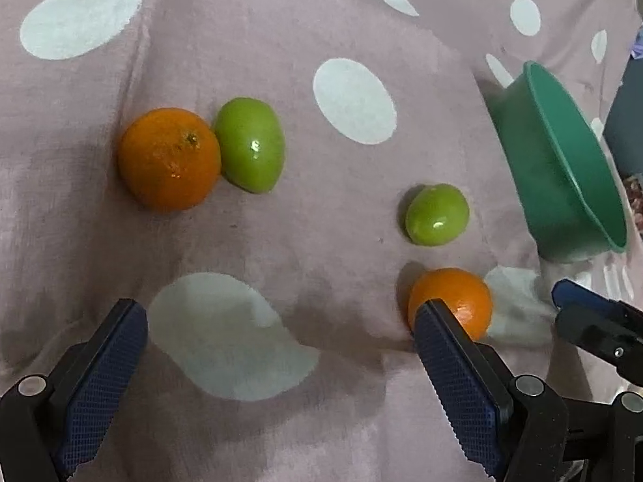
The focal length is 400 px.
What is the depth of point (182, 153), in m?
0.151
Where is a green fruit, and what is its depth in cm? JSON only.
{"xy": [247, 130], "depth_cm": 18.1}
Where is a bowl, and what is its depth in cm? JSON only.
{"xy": [570, 198], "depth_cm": 25.0}
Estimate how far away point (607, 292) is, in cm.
41.7
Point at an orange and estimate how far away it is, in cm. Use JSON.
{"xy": [168, 154], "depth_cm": 14.7}
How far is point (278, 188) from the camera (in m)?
0.211
